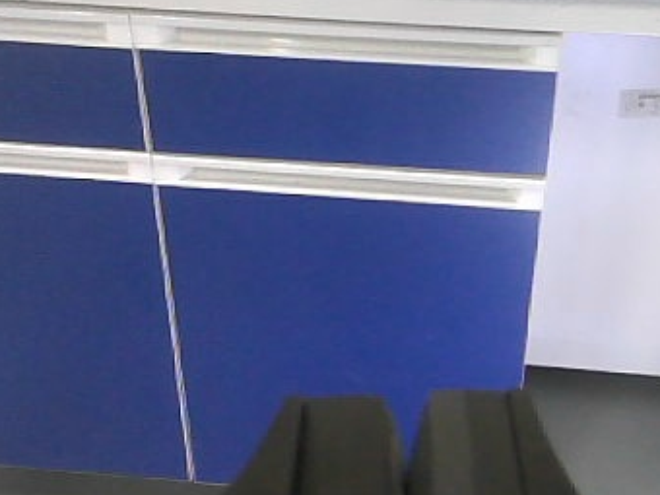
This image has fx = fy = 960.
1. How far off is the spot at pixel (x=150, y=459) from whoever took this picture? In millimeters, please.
1175 millimeters.
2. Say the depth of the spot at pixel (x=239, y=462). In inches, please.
45.9 inches.
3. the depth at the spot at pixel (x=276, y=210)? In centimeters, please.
96.0 centimeters.
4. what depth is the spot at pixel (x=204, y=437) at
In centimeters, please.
114.4 centimeters.
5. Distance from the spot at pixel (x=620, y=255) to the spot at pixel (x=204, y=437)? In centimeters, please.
61.9 centimeters.
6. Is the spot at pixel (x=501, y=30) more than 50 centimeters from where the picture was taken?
Yes.
